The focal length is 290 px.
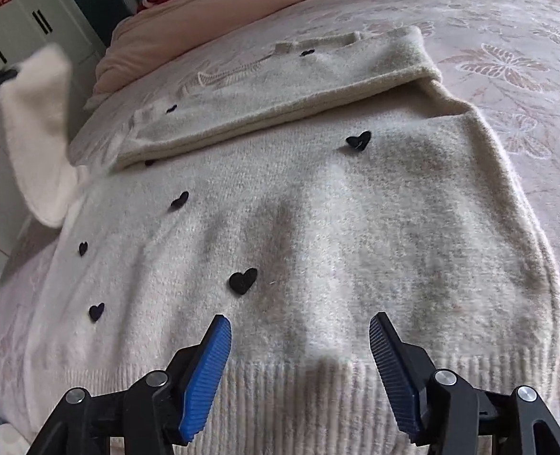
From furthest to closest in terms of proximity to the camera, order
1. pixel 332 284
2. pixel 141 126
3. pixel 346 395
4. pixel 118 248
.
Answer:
pixel 141 126 → pixel 118 248 → pixel 332 284 → pixel 346 395

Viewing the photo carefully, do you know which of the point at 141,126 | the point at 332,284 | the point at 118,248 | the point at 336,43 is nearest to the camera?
the point at 332,284

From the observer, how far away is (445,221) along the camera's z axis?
158 millimetres

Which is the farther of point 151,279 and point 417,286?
point 151,279

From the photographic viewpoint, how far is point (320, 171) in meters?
0.223

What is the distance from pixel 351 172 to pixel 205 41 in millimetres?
836

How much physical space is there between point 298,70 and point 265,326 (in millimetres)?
340

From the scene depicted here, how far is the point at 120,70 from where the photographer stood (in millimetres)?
810

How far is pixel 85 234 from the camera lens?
32.6cm

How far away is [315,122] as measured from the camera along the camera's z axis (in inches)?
10.43

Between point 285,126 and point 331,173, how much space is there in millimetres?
91

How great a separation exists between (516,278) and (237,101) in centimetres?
35.7

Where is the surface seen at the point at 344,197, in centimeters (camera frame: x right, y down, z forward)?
(4.4, -2.1, 19.9)

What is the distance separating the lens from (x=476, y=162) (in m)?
0.163

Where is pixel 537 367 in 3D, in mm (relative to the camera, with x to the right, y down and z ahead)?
(124, 66, 89)

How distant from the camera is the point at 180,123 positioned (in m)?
0.391

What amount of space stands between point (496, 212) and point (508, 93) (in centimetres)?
16.7

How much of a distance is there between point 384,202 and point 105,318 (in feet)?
0.776

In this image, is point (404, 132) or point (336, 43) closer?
point (404, 132)

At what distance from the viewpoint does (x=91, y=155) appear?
520 mm

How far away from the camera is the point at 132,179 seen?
35.2 centimetres

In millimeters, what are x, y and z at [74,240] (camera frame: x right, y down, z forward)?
(-282, 12, 332)

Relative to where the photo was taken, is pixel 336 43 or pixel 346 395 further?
pixel 336 43
